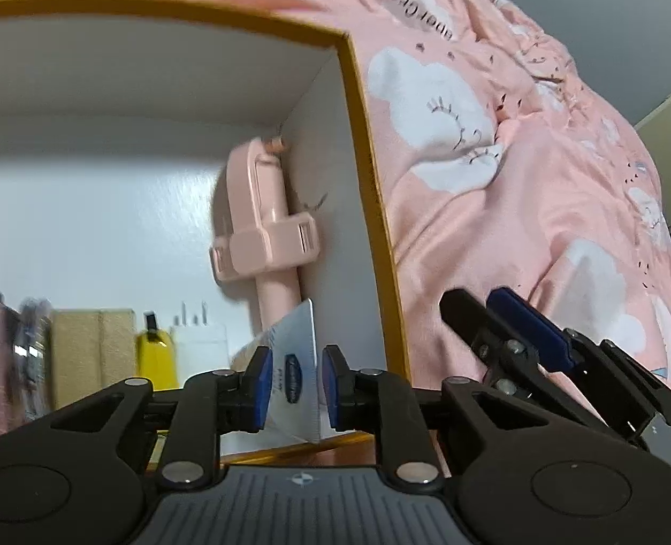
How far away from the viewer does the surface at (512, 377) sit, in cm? 12.9cm
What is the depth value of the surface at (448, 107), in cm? 32.6cm
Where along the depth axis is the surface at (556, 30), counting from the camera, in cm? 148.8cm
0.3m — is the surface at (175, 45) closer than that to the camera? yes
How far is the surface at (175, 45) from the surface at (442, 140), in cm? 22.0cm
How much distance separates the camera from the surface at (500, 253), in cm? 24.8cm
